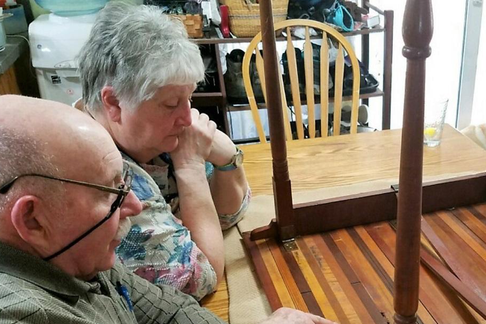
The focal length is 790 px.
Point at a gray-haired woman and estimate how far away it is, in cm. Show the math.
Position in the image: (163, 146)
Endpoints: (121, 2), (205, 295)
Size in the image = sqrt((205 - 121)**2 + (295 - 2)**2) = 305 px
Real size ~ 49.7 cm
Depth = focal length * real size / size in the image = 790 * 49.7 / 305 = 128.7 cm
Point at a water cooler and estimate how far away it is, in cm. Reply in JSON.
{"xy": [67, 14], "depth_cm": 234.2}
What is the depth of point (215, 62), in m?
2.28
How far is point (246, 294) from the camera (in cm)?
133.9
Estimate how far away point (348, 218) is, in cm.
147.0
